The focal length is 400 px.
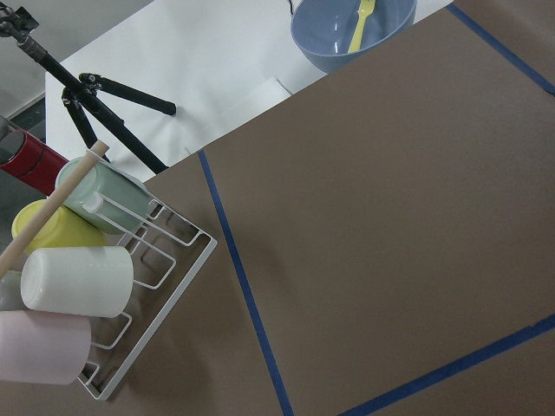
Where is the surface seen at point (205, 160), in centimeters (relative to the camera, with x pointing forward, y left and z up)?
(58.0, 10.3, 7.1)

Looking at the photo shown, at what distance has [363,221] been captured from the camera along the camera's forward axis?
45.0 centimetres

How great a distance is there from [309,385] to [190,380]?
0.136m

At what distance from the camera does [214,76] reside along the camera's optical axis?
822mm

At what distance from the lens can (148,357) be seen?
47.2 centimetres

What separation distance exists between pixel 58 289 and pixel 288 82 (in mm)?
524

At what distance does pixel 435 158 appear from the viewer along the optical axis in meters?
0.452

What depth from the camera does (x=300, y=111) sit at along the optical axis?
556 mm

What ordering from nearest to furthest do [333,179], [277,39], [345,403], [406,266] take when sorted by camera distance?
1. [345,403]
2. [406,266]
3. [333,179]
4. [277,39]

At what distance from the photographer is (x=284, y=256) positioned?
467mm

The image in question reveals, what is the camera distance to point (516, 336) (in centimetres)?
34.9

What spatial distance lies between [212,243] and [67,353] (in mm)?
195

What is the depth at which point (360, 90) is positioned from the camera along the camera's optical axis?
21.01 inches

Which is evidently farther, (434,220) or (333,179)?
(333,179)

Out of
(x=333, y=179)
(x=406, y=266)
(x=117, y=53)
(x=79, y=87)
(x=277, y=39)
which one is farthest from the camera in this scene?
(x=117, y=53)

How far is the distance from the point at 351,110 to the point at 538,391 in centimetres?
36.0

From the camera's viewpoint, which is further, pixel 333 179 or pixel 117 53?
pixel 117 53

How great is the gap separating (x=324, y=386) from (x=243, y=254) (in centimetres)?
17.6

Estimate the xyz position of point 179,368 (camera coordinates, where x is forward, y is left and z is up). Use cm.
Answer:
(45.3, 11.1, -17.8)

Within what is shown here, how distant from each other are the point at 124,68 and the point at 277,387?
0.845m

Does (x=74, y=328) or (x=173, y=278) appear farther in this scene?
(x=173, y=278)

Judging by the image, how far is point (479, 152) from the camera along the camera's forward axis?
17.15 inches

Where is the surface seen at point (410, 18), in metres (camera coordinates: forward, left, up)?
(0.568, -0.187, 0.271)
